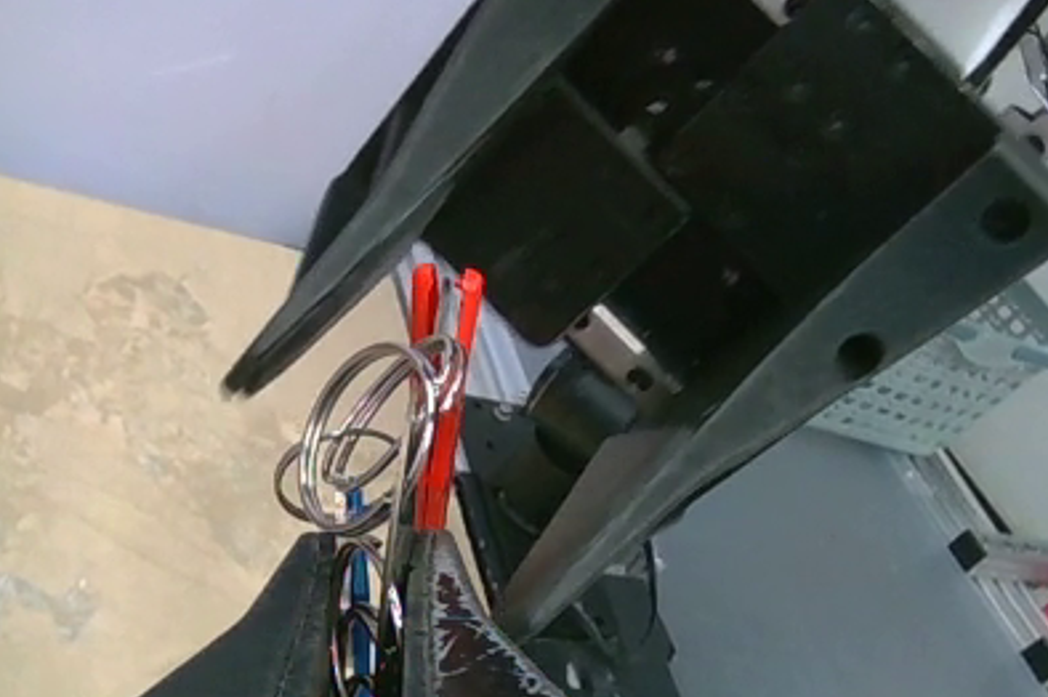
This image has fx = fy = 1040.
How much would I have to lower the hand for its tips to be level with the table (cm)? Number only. 33.8
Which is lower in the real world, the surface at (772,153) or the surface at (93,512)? surface at (93,512)
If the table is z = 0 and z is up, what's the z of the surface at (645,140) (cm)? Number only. 37.8
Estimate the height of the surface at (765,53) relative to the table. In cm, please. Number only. 40.4
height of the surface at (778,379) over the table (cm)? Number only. 36.7
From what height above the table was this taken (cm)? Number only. 44.4
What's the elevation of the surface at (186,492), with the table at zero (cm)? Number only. 0.0
